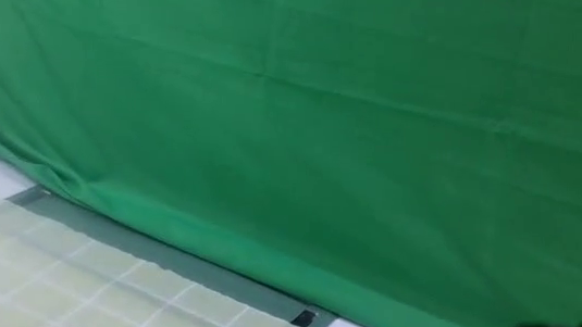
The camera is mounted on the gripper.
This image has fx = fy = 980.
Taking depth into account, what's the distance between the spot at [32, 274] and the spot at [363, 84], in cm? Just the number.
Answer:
29.2
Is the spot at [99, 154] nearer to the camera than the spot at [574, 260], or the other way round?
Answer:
spot at [574, 260]
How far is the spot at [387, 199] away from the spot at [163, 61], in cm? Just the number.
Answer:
22.4
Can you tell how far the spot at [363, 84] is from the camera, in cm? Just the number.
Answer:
74.7
